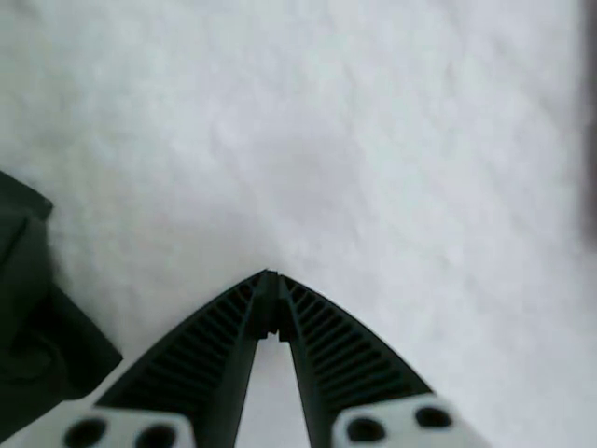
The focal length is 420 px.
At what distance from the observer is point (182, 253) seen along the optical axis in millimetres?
138

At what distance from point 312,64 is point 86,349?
4.33 inches

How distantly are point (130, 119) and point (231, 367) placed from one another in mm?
83

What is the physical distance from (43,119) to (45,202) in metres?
0.027

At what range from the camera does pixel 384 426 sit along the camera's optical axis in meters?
0.076

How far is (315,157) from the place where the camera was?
13.5 centimetres

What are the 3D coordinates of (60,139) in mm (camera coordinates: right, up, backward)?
(-75, 27, -134)

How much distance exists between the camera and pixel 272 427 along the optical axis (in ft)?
0.488

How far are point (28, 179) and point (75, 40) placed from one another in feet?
0.150

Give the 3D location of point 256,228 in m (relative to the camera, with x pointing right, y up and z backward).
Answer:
(-0.013, -0.001, -0.138)

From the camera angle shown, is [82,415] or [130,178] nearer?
[82,415]

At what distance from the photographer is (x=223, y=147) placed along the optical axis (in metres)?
0.132

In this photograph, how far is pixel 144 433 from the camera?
73 millimetres

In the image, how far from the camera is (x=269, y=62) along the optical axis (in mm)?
127

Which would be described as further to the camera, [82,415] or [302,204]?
[302,204]

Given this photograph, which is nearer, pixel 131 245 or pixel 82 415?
pixel 82 415

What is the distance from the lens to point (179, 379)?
8.8 centimetres

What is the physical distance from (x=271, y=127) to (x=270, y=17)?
0.032 meters

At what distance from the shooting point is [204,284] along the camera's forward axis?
14.0 cm

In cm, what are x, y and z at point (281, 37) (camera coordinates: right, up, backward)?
(-0.5, 5.6, -12.6)

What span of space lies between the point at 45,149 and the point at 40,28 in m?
0.036
